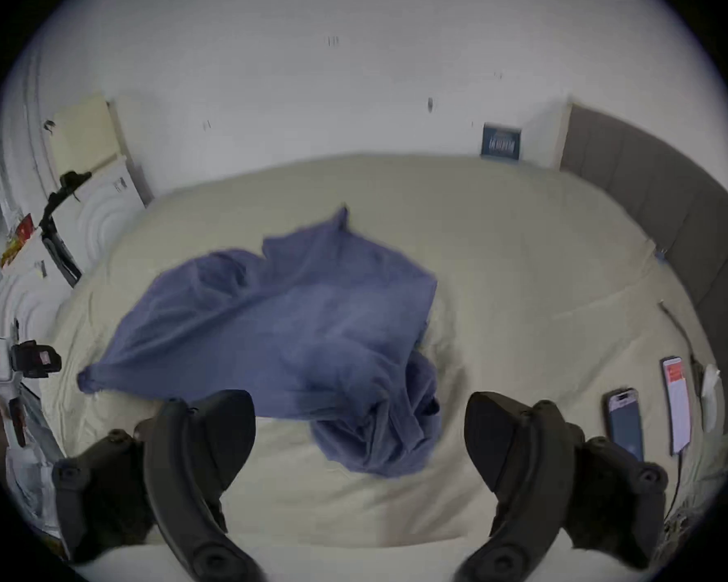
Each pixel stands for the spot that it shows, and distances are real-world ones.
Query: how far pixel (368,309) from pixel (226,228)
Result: about 41.2 cm
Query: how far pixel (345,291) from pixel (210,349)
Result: about 18.7 cm
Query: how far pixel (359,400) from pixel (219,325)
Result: about 20.7 cm
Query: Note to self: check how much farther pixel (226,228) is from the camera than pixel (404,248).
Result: about 11.8 cm
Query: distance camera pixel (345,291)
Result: about 27.8 cm
